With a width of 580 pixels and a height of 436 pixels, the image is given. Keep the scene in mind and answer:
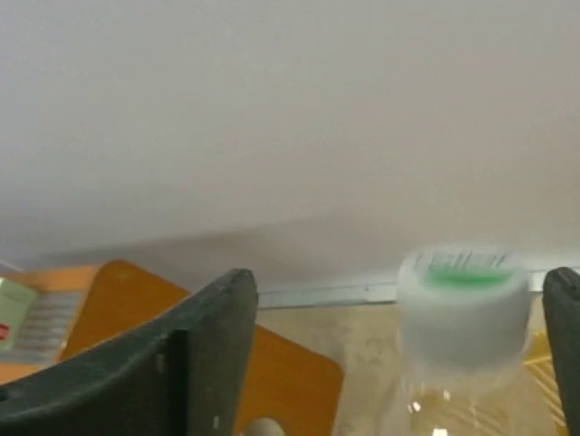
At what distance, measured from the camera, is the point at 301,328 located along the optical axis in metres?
0.76

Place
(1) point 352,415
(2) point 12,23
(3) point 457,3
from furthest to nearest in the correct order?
1. (1) point 352,415
2. (2) point 12,23
3. (3) point 457,3

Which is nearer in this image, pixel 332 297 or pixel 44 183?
pixel 44 183

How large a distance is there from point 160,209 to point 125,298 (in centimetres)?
17.0

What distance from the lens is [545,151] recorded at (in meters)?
0.41

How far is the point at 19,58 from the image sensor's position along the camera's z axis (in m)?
0.48

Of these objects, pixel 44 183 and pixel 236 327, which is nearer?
pixel 236 327

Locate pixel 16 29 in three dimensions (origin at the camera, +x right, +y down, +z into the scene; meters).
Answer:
(-0.181, -0.128, 0.451)

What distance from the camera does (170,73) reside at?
0.45m

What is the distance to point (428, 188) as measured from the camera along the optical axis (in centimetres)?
49.7

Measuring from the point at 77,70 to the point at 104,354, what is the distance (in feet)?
1.37

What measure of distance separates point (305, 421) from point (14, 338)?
0.905 feet

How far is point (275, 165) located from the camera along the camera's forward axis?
527 mm

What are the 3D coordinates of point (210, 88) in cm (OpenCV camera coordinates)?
(-5.4, -9.2, 45.2)

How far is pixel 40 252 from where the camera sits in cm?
90.4

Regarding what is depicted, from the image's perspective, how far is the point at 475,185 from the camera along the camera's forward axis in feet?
1.56

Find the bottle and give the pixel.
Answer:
[460,433]

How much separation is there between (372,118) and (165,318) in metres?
0.34
